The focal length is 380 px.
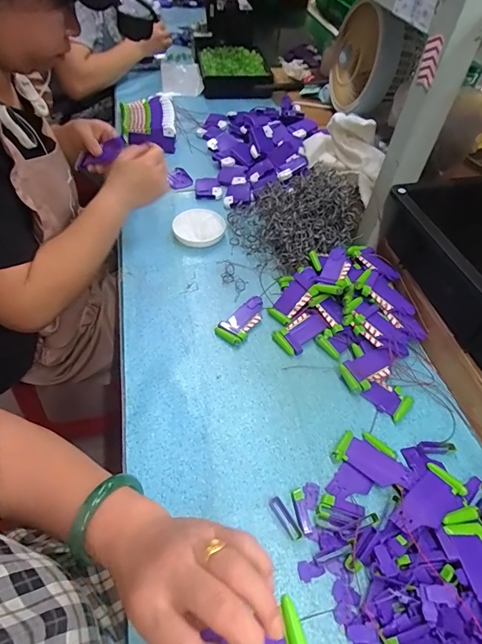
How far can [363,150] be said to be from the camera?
695 mm

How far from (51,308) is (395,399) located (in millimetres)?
502

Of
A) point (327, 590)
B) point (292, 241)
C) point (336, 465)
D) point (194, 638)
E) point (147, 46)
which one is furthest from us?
point (147, 46)

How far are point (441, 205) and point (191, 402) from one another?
1.522ft

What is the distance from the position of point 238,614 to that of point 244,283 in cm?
46.7

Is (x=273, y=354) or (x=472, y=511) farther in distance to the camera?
(x=273, y=354)

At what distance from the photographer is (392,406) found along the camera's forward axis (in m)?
0.489

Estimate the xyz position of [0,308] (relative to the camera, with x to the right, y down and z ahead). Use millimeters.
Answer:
(-340, -19, 543)

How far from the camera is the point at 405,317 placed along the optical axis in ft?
1.802

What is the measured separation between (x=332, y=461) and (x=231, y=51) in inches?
47.71

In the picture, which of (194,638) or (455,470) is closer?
(194,638)

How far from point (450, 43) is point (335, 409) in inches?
17.07

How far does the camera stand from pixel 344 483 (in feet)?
1.404

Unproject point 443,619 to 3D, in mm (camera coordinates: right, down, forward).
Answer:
(178, 261, 336)

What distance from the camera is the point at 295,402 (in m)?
0.493

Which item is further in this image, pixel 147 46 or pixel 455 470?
pixel 147 46

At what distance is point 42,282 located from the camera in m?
0.544

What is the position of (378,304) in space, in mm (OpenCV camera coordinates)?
(197, -26, 552)

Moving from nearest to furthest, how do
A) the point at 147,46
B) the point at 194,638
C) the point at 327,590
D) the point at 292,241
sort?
the point at 194,638 → the point at 327,590 → the point at 292,241 → the point at 147,46

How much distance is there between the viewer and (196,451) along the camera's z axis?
44.7 centimetres

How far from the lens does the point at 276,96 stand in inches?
42.21

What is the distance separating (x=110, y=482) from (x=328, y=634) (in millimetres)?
242

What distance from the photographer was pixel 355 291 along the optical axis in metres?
0.561
